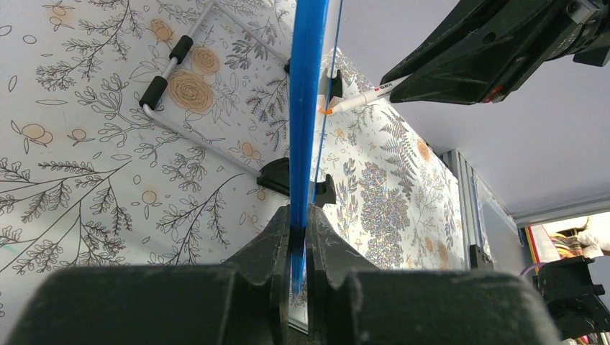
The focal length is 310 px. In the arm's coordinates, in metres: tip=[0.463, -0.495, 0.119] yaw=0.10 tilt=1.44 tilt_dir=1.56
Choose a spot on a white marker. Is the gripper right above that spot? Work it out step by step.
White marker: at (369, 96)
Going straight down, the gripper lands at: (210, 256)
Offset right in the image ≈ 0.070 m
Offset up in the image ≈ 0.123 m
Image right, in the arm's axes = (cos(yaw), sin(yaw)) = (cos(0.10), sin(0.10)) = (0.995, 0.100)
Image up, in the arm's axes = (-sin(yaw), cos(yaw)) = (-0.100, 0.995)
Move = offset right * image right + offset up * image up = 0.070 * (0.995, 0.100) + 0.123 * (-0.100, 0.995) = (0.057, 0.129) m
Target = tip + move = (0.463, -0.495) + (0.057, 0.129) = (0.520, -0.366) m
Distance to move = sqrt(0.057^2 + 0.129^2) = 0.141 m
Lined up (within 0.02 m)? 0.141 >= 0.02, so no
